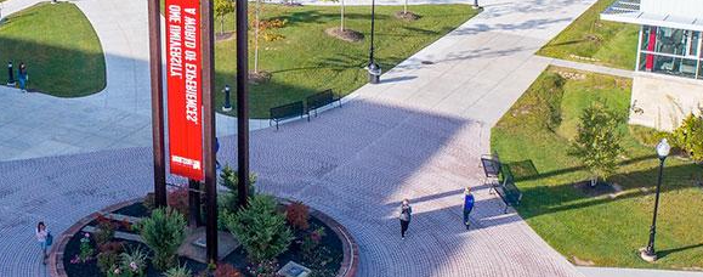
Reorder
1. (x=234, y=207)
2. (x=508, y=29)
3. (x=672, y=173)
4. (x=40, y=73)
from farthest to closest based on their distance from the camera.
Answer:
(x=508, y=29), (x=40, y=73), (x=672, y=173), (x=234, y=207)

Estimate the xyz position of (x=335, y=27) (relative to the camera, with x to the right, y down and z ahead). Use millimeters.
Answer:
(-762, -5144, 49915)

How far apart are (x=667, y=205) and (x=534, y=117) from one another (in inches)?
300

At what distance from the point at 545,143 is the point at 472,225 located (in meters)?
7.72

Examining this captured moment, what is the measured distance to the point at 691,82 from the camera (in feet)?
125

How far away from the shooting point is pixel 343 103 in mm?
41494

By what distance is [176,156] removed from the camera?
90.4 feet

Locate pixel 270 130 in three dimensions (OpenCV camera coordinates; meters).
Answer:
(-2.96, -0.28, 38.89)

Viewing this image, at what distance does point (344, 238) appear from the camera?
98.6ft

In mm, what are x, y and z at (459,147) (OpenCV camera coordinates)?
(3664, 298, 37928)

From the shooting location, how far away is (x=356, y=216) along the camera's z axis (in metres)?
32.4

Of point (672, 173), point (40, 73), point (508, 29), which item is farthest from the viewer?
point (508, 29)

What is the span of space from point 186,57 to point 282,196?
852cm

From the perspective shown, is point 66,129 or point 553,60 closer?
point 66,129

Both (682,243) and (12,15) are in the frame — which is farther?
(12,15)

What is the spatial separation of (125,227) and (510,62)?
72.9ft

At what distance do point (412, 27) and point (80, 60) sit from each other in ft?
51.6

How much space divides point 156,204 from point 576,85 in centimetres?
2134

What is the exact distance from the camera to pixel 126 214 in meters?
30.7

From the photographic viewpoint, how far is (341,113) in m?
40.6

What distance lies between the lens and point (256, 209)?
92.9ft

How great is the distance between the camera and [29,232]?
30.3 meters
